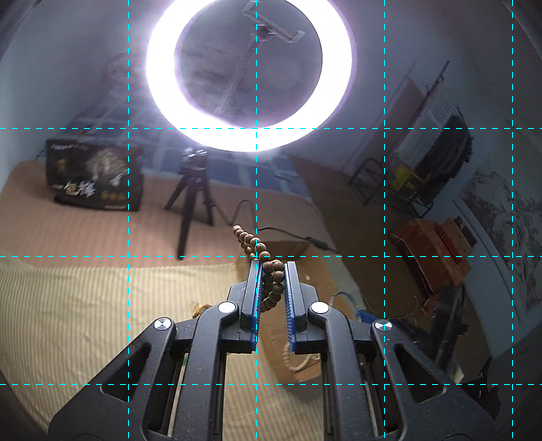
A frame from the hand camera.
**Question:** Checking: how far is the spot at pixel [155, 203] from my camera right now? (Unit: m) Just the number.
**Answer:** 0.43

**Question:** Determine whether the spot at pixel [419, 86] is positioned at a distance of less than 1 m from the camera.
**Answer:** No

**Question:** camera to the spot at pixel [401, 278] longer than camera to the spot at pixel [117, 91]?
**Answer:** Yes

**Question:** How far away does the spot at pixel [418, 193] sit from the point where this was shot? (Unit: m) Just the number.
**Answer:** 2.06

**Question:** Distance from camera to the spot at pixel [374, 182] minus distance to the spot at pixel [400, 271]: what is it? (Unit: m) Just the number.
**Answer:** 1.04

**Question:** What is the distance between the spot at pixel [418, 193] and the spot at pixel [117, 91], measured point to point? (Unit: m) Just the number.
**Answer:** 2.90

